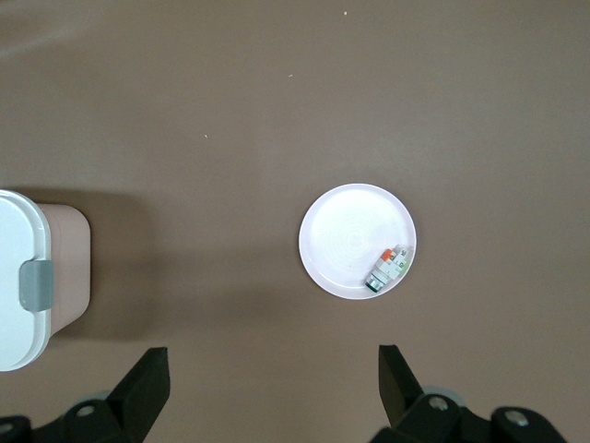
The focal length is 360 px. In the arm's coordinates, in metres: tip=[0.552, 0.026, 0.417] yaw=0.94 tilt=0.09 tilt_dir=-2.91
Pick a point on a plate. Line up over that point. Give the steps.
Plate: at (346, 232)
Spot straight below the gripper: (306, 245)
Offset right in the image ≈ 0.064 m
Offset up in the image ≈ 0.021 m
Image right, in the arm's axes = (cos(yaw), sin(yaw)) = (cos(0.94), sin(0.94)) = (0.590, 0.808)
Image up, in the arm's axes = (-sin(yaw), cos(yaw)) = (-0.808, 0.590)
Move = offset right · image right + offset up · image up = 0.064 · (0.590, 0.808) + 0.021 · (-0.808, 0.590) = (0.021, 0.064) m
Target = tip + move = (0.552, 0.026) + (0.021, 0.064) = (0.573, 0.090) m
Distance to move = √(0.021² + 0.064²) = 0.067 m
Already lined up (within 0.02 m)? 0.067 ≥ 0.02, so no
